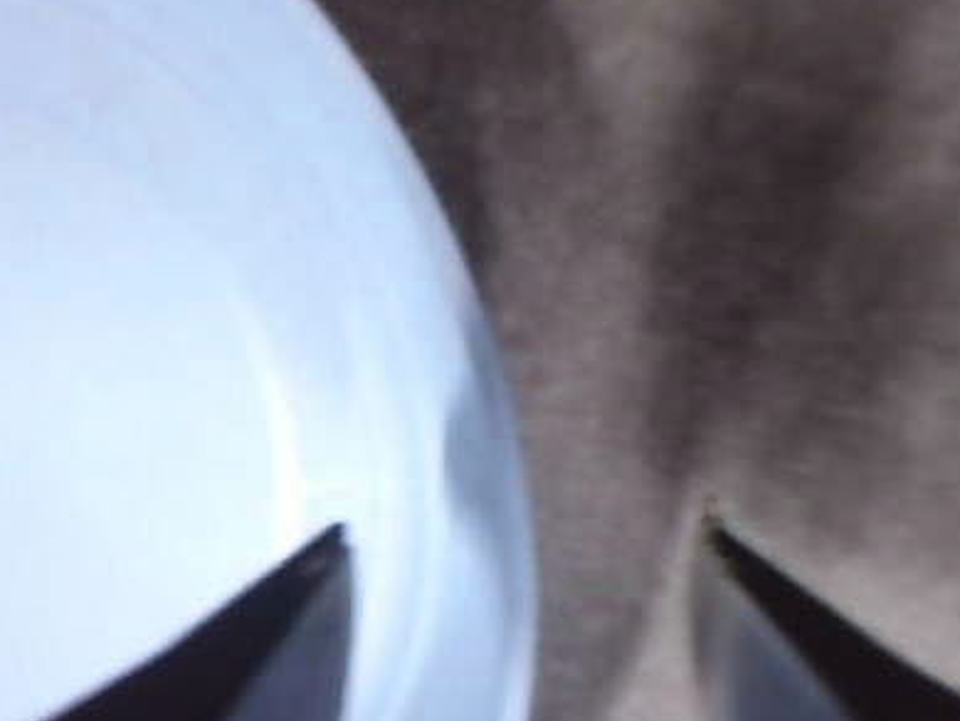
- Euclidean distance to the plate seen at (99, 309) from fingertips (meters): 0.081
